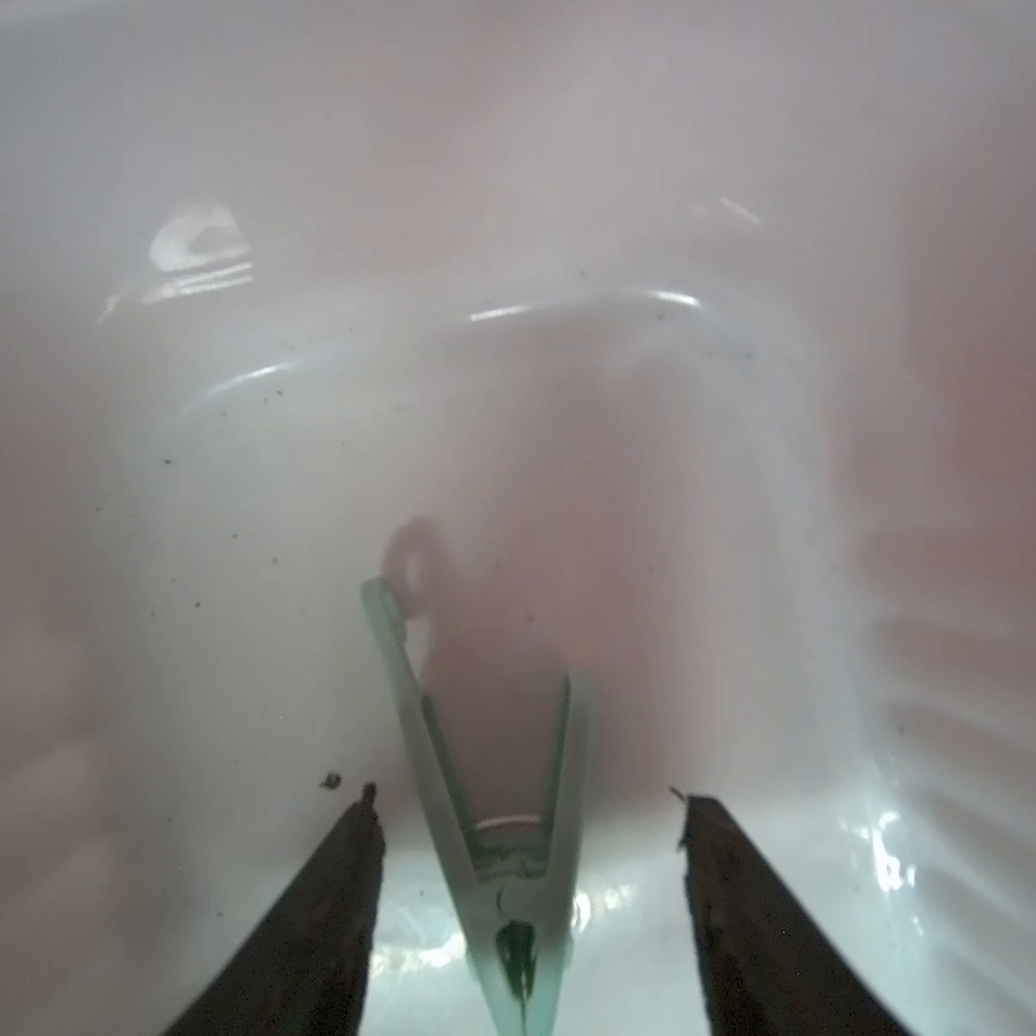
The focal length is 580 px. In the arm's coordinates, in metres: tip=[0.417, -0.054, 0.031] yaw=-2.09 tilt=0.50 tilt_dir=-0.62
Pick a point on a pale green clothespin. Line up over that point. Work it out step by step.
Pale green clothespin: pixel (426, 718)
Going straight down, the gripper lands at: (526, 800)
Error right in the picture ≈ -0.018 m
Error up in the picture ≈ 0.015 m
Picture right, in the arm's axes = (cos(yaw), sin(yaw)) = (cos(-2.09), sin(-2.09)) = (-0.496, -0.868)
Picture up, in the arm's axes = (-sin(yaw), cos(yaw)) = (0.868, -0.496)
Move = error right · picture right + error up · picture up = -0.018 · (-0.496, -0.868) + 0.015 · (0.868, -0.496) = (0.022, 0.008) m
Target = tip + move = (0.417, -0.054) + (0.022, 0.008) = (0.439, -0.046) m
Length of the move = √(0.022² + 0.008²) = 0.023 m
Lined up before moving (within 0.02 m)? 0.023 ≥ 0.02, so no
